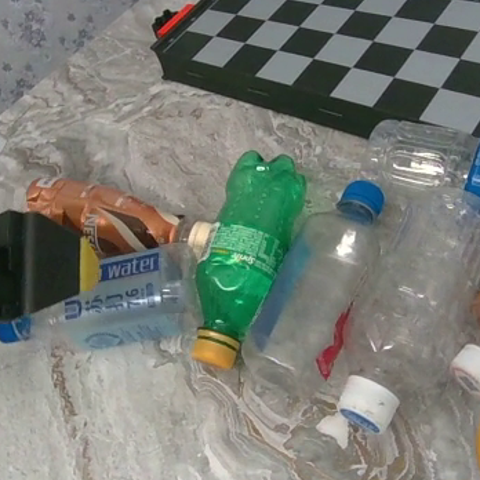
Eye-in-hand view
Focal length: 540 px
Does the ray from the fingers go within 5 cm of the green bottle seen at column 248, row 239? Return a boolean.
False

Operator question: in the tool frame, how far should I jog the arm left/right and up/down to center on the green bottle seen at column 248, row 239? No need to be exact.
3 cm right, 9 cm down.

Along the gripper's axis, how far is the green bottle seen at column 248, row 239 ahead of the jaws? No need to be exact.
~26 cm.

